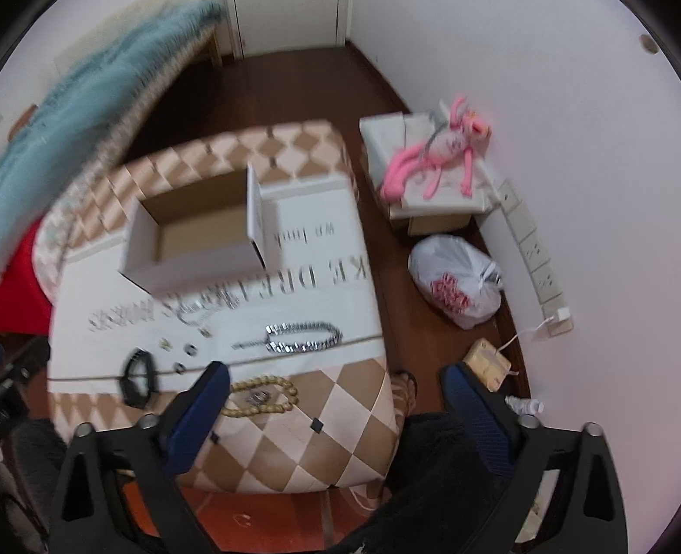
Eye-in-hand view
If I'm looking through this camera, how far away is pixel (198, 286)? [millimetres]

Close to 314 mm.

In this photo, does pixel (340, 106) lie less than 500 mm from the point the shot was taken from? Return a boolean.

False

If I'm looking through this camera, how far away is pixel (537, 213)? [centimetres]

That's 53.7 cm.

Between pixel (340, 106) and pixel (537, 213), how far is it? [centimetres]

Roughly 110.5 cm in a straight line.

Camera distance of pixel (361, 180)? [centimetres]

It's roughly 98.1 cm from the lens.

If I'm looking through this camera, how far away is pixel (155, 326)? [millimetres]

That's 289 mm.

